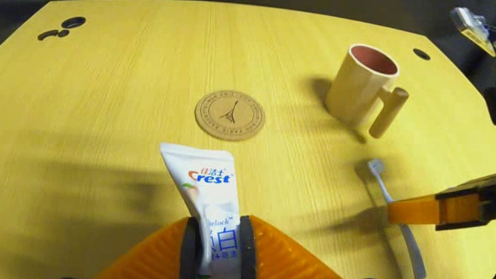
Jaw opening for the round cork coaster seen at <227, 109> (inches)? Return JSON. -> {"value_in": 3.6}
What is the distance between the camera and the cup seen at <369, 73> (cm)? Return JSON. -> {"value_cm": 29.6}
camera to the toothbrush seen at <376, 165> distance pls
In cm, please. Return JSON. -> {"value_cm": 31.0}
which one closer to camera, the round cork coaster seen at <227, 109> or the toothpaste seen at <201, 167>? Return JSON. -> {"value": "toothpaste"}
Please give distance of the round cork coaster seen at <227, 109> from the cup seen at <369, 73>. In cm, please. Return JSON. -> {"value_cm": 19.0}
